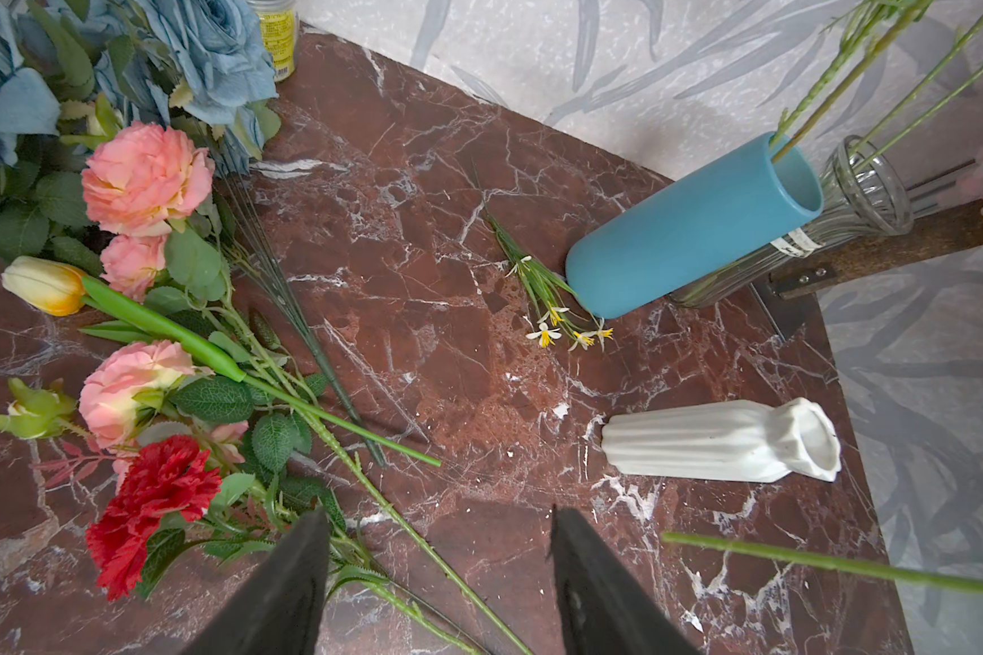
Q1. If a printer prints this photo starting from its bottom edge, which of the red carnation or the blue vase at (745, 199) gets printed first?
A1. the red carnation

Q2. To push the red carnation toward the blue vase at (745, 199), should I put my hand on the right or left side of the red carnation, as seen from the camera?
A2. left

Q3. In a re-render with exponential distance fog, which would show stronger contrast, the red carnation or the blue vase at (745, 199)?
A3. the red carnation

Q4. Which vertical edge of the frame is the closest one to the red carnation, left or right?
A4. left

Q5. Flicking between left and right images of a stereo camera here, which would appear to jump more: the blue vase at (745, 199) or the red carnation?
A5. the red carnation

